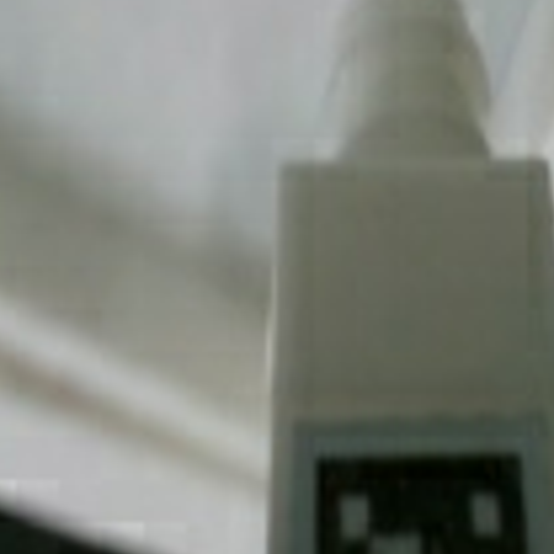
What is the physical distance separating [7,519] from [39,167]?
0.064 metres

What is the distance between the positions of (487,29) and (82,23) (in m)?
0.079

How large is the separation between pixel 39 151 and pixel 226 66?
0.042 meters

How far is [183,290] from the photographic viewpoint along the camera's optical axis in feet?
0.624

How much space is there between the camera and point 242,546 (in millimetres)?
188

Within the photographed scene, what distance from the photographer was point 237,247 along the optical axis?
0.187m

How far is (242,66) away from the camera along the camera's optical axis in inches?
6.76

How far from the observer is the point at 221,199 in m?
0.183

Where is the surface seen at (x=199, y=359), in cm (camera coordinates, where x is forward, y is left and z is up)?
(18.5, 1.7, -1.0)

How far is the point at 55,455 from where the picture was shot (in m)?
0.182

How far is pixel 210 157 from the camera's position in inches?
7.08

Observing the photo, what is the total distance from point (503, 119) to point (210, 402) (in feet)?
0.229

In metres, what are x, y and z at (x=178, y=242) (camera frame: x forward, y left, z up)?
(0.188, 0.021, 0.004)

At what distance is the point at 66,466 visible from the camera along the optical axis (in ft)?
0.598

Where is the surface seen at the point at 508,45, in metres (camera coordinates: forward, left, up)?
(0.164, -0.046, 0.026)

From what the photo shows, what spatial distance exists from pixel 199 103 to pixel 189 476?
1.77 inches

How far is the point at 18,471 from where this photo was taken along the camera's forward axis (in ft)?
0.599

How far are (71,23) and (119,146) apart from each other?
0.017 m
